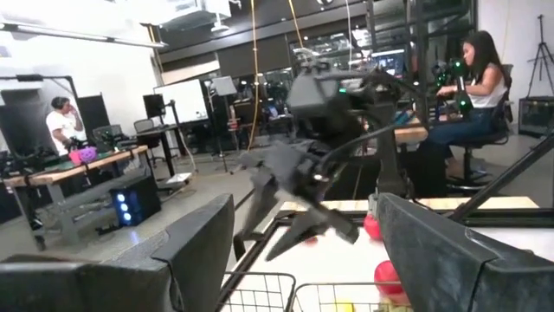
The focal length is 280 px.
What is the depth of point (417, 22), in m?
3.799
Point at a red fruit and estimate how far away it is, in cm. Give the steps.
Position in the image: (370, 222)
Edge pixels: (368, 214), (375, 239)
Size in pixels = √((375 - 368)² + (239 - 214)²) = 26 px
Physical size ≈ 6.5 cm
Depth = focal length · physical size / size in pixels = 280 · 6.5 / 26 = 70.0 cm
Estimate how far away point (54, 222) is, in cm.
296.3
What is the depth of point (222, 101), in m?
4.764
